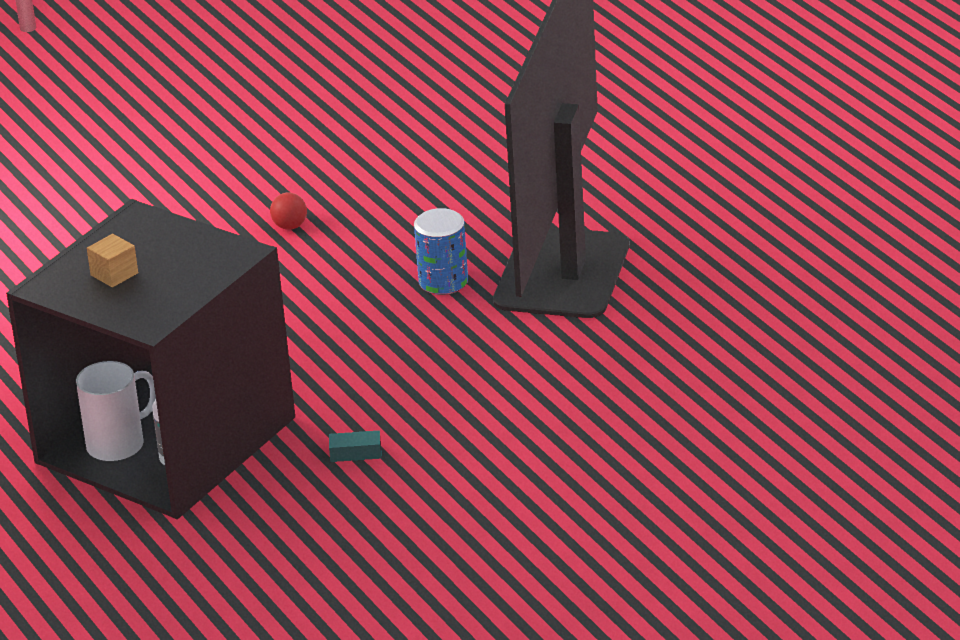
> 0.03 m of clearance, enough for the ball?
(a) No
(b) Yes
(a) No
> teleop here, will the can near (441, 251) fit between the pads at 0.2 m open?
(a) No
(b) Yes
(b) Yes
